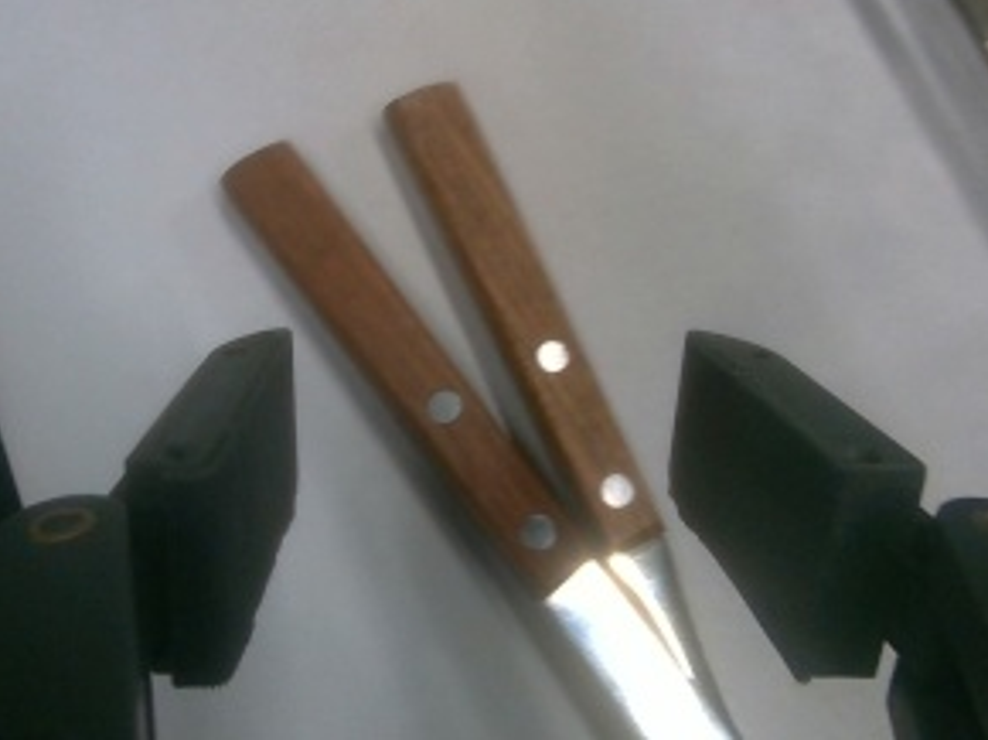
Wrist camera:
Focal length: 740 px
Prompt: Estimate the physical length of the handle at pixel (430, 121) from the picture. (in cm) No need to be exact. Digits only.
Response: 10

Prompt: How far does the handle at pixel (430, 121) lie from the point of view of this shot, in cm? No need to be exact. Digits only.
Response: 15

